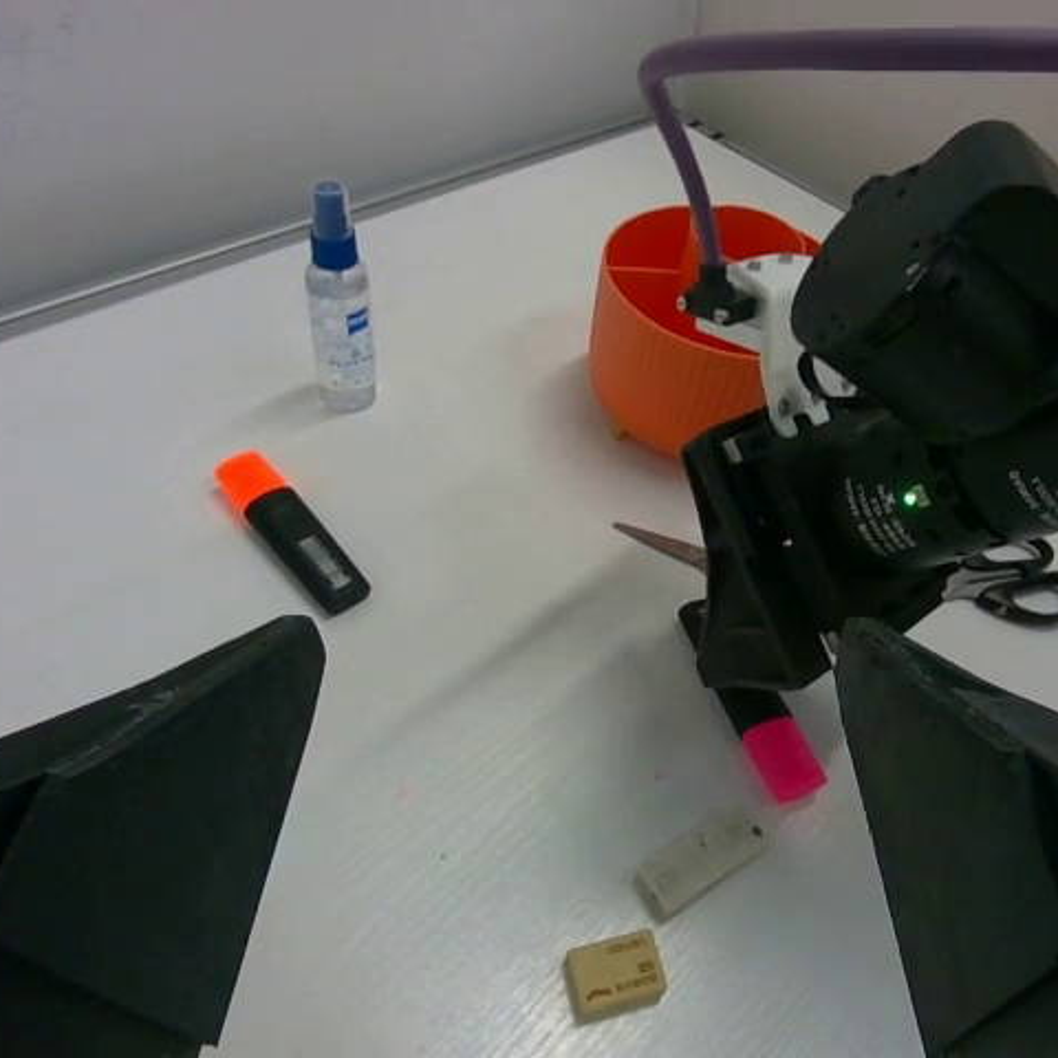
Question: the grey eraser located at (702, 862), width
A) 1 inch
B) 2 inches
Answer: A) 1 inch

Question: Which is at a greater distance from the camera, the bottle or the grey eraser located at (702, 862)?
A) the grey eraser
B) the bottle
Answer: B) the bottle

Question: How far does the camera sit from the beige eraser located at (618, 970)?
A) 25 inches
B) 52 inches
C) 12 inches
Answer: C) 12 inches

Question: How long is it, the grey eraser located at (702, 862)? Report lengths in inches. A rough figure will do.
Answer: 2 inches

